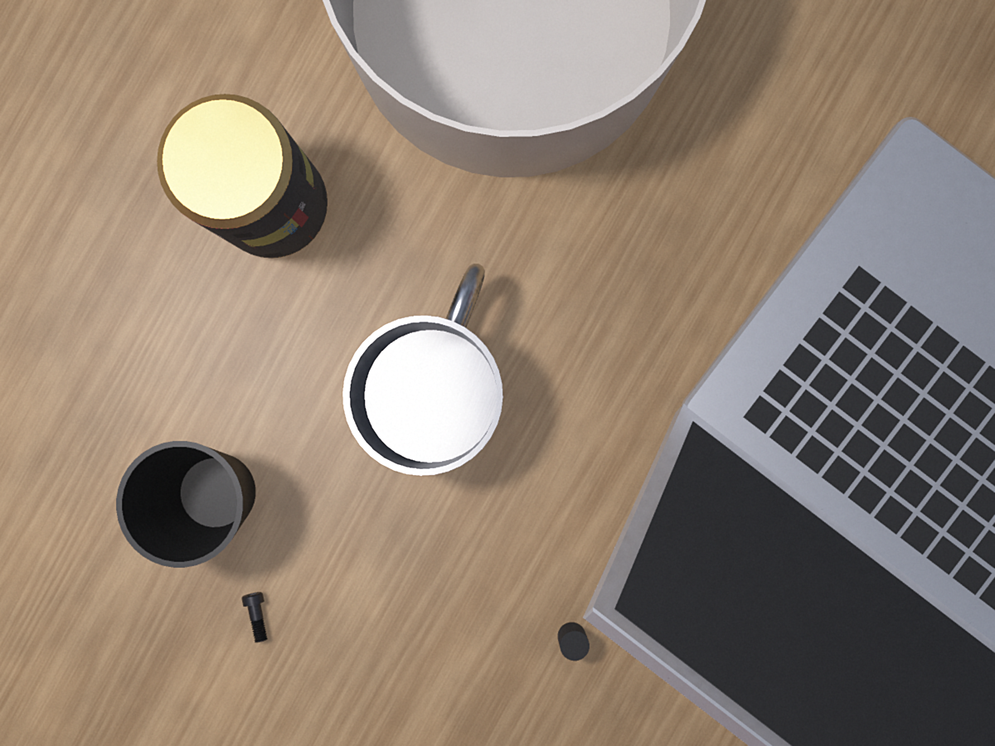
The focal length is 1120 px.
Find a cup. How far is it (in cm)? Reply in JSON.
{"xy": [183, 502], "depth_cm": 65.6}
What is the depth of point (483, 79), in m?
0.66
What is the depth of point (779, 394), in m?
0.65
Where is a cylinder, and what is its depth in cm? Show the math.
Location: (573, 641)
Edges: (568, 622), (578, 660)
Size in pixels = sqrt((578 - 568)^2 + (660 - 622)^2) = 39 px
Actual size: about 2.2 cm
Depth = focal length * actual size / size in pixels = 1120 * 2.2 / 39 = 63.2 cm
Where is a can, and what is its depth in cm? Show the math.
Location: (241, 176)
Edges: (197, 223), (288, 133)
Size in pixels = sqrt((288 - 197)^2 + (223 - 133)^2) = 128 px
Actual size: about 6.2 cm
Depth = focal length * actual size / size in pixels = 1120 * 6.2 / 128 = 54.2 cm
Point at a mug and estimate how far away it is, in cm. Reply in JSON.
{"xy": [425, 389], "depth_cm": 65.8}
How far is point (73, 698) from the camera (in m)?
0.66
